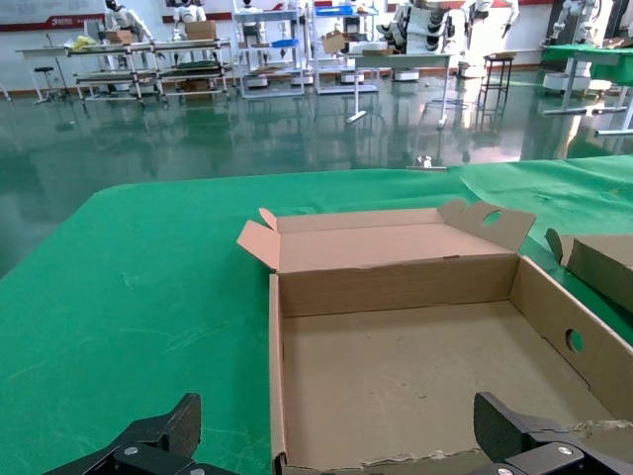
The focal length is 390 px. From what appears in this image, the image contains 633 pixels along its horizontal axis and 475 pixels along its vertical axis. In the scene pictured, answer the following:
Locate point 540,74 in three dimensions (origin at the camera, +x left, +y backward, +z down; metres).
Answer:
(-3.361, -5.691, -2.384)

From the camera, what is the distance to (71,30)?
5185mm

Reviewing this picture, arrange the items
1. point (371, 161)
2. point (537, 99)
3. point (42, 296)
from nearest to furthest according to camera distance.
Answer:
1. point (42, 296)
2. point (371, 161)
3. point (537, 99)

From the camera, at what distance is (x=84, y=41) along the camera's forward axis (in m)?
4.93

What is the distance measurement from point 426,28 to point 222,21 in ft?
9.88

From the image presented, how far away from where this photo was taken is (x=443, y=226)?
1.814 feet

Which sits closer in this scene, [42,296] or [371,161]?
[42,296]

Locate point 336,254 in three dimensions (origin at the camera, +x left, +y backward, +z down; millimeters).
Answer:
(-27, -463, 23)

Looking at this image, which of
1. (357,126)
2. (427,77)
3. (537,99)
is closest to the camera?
(357,126)

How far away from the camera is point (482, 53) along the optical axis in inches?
197.83

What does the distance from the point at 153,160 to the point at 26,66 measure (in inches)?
147.00

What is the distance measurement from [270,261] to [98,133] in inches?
179.51

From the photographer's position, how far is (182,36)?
515.9cm

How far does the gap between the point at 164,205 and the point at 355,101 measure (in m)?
4.22

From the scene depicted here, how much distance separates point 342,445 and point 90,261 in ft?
1.62

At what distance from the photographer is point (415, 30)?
358.1cm

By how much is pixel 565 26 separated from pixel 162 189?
572.1 centimetres

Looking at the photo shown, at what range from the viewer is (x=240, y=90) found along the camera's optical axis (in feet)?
18.22

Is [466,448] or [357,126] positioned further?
[357,126]

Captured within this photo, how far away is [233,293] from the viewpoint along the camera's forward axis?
0.51m

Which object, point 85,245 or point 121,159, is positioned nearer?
point 85,245

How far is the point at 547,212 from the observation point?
657mm

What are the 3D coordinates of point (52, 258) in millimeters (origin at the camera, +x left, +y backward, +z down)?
(418, -615, 37)
